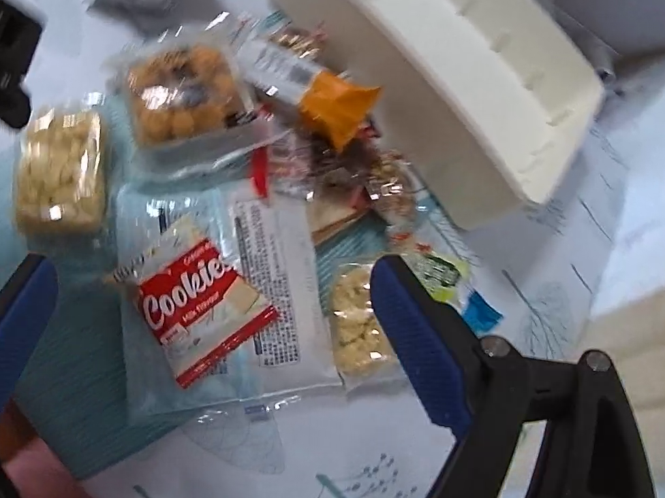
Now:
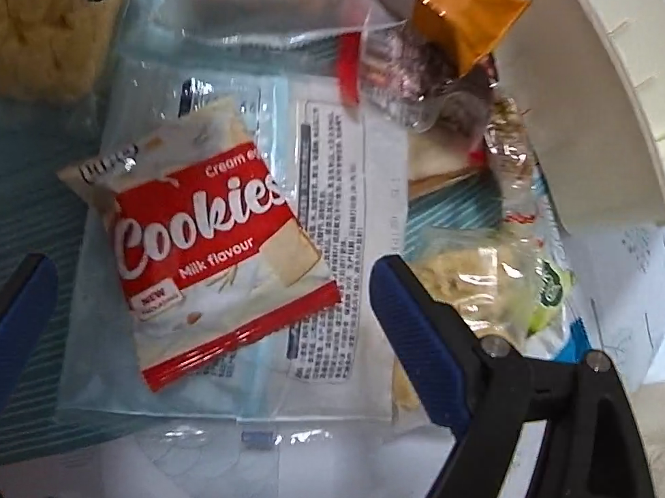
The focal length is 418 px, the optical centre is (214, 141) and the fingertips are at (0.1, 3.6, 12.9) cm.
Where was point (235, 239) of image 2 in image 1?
[209, 294]
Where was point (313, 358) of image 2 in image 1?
[272, 352]
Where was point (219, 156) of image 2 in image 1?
[189, 251]
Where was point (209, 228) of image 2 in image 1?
[193, 291]
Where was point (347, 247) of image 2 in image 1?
[277, 283]
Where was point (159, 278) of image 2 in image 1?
[172, 324]
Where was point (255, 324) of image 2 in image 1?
[232, 338]
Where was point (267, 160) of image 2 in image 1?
[217, 245]
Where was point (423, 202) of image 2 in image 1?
[331, 242]
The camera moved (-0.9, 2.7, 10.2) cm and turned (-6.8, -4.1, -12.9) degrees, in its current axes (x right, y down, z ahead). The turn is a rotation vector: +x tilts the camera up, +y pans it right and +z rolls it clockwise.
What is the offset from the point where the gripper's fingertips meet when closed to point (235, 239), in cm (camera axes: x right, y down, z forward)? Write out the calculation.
In image 1: (209, 294)
Lens distortion: too large to triangulate
Depth by eye ≈ 13.7 cm
Right of the camera = (x - centre x) * depth / focal length = (235 - 214) * 13.7 / 418 = 0.7 cm
Down from the camera = (y - centre y) * depth / focal length = (239 - 141) * 13.7 / 418 = 3.2 cm
From the fingertips = (right, down, depth) - fingertips = (0.7, 3.2, 13.7) - (0.1, 3.6, 12.9) = (0.6, -0.4, 0.8) cm
Between the fingers? maybe
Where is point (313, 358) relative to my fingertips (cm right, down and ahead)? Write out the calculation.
In image 1: (272, 352)
Lens distortion: too large to triangulate
Depth by eye ≈ 13.4 cm
Right of the camera ≈ 3.6 cm
Down from the camera ≈ 7.9 cm
From the fingertips = (right, down, depth) - fingertips = (3.6, 7.9, 13.4) - (0.1, 3.6, 12.9) = (3.5, 4.3, 0.5) cm
Between the fingers? no
